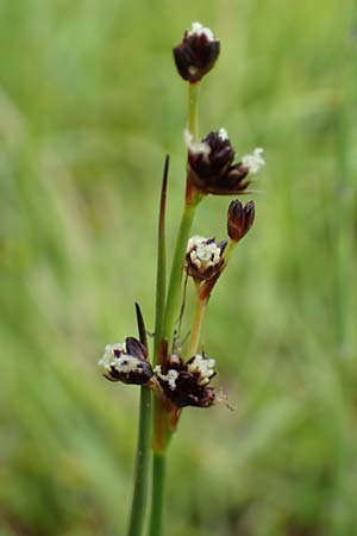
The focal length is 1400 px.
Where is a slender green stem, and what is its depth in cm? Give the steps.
Location: (161, 266)
Opposite edges: (156, 361), (166, 159)
Apparent span = √((166 - 156)² + (361 - 159)²) = 202 px
True span ≈ 2.1 cm
Distance = focal length × true span / apparent span = 1400 × 2.1 / 202 = 14.6 cm
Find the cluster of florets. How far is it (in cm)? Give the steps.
Location: (199, 251)
Opposite edges: (167, 405), (210, 30)
Apparent span = √((210 - 167)² + (405 - 30)²) = 377 px
True span ≈ 3.9 cm
Distance = focal length × true span / apparent span = 1400 × 3.9 / 377 = 14.5 cm
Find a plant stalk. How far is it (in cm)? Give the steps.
Location: (177, 272)
Opposite edges: (169, 349), (188, 205)
Apparent span = √((188 - 169)² + (349 - 205)²) = 145 px
True span ≈ 1.5 cm
Distance = focal length × true span / apparent span = 1400 × 1.5 / 145 = 14.5 cm
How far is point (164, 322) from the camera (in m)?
0.14
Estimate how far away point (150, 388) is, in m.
0.15
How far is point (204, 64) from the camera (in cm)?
14.4
